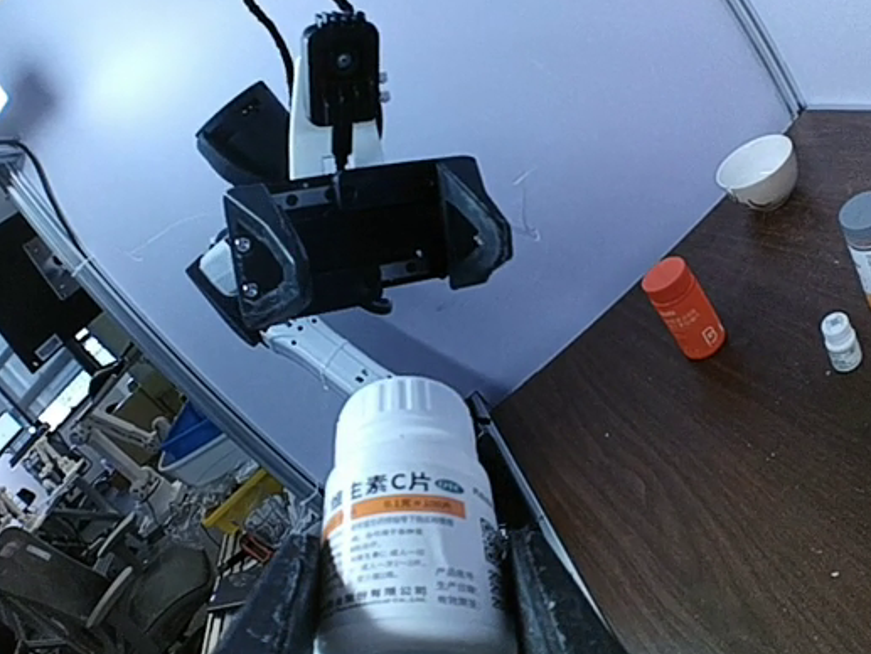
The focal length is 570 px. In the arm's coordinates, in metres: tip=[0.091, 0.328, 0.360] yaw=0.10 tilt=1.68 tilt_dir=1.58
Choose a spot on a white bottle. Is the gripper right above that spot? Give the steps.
White bottle: pixel (408, 531)
Going straight down, the gripper lands at: (421, 563)
Offset right in the picture ≈ 0.008 m, ignoring height (the point only appears left of the landing spot because of the viewpoint)
Offset up in the picture ≈ -0.007 m, ignoring height (the point only appears above the landing spot because of the viewpoint)
Picture right, in the arm's axes = (cos(yaw), sin(yaw)) = (cos(0.10), sin(0.10)) = (0.995, 0.100)
Picture up, in the arm's axes = (-sin(yaw), cos(yaw)) = (-0.100, 0.995)
Move = offset right · picture right + offset up · picture up = 0.008 · (0.995, 0.100) + (-0.007) · (-0.100, 0.995) = (0.009, -0.006) m
Goal = tip + move = (0.091, 0.328) + (0.009, -0.006) = (0.100, 0.322) m
Distance to move = √(0.009² + (-0.006)²) = 0.011 m
Lined up (within 0.02 m)? 0.011 < 0.02, so yes
